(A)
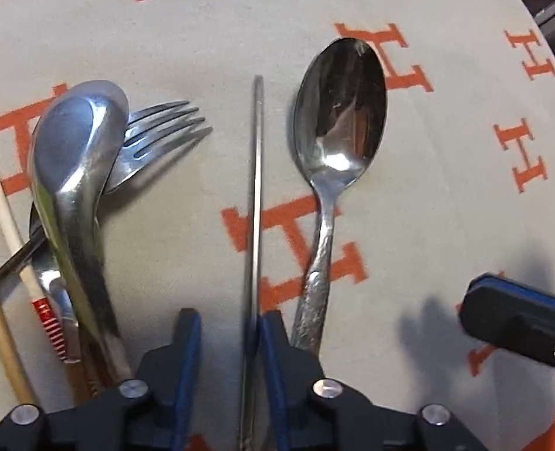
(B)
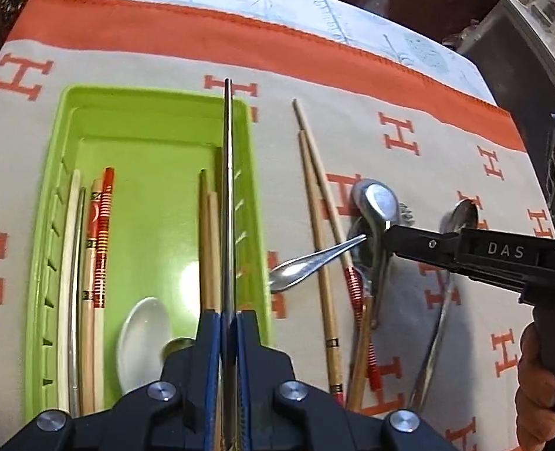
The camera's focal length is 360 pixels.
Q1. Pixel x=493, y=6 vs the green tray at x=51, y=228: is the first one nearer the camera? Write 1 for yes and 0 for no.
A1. 0

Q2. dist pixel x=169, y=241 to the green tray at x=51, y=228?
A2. Approximately 0.072 metres.

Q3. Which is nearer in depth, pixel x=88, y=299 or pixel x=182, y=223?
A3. Pixel x=88, y=299 is in front.

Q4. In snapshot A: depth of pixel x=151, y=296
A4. The depth is 0.121 metres.

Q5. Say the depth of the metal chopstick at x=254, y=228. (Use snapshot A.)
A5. Roughly 0.135 metres.

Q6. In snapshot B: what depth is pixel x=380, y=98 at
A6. Roughly 0.357 metres from the viewpoint.

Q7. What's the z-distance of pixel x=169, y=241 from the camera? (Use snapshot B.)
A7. Depth: 0.213 metres.

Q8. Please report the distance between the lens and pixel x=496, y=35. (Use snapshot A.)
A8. Its depth is about 0.209 metres.

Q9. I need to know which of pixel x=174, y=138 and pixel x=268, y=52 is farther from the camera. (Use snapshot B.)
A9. Pixel x=268, y=52 is the more distant one.

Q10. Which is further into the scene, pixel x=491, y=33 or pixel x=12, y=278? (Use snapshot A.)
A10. Looks like pixel x=491, y=33.

